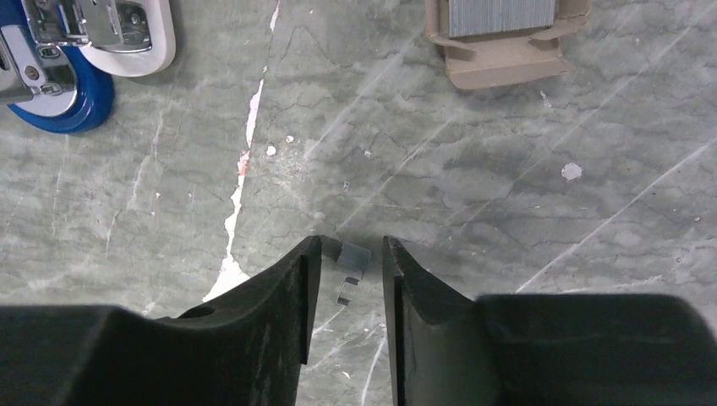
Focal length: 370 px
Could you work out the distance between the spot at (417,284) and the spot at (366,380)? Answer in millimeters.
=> 119 millimeters.
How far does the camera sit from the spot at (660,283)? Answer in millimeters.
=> 154 millimeters.
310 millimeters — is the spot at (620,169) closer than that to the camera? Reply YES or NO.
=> YES.
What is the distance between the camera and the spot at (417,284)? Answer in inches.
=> 3.6 inches.
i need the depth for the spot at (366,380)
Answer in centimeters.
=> 18.8 centimeters.
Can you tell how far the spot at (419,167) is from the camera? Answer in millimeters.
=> 137 millimeters.
